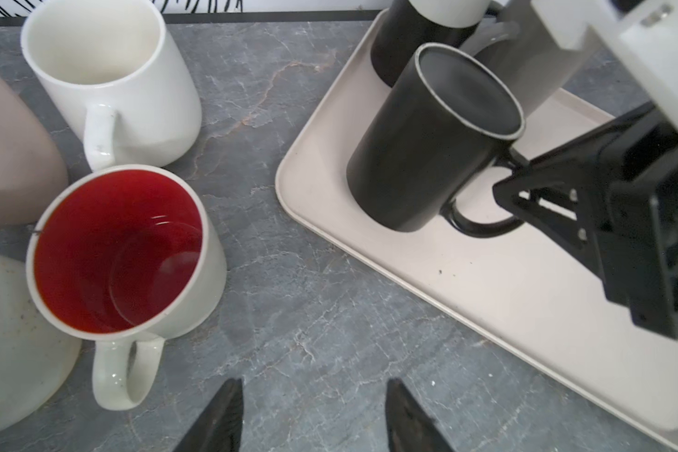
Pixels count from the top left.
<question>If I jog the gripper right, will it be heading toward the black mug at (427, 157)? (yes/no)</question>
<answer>Yes</answer>
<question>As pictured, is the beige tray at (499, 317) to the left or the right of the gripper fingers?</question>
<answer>Right</answer>
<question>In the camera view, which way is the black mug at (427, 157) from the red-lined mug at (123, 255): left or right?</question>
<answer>Right</answer>
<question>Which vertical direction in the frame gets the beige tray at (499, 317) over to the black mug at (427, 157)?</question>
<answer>Up</answer>
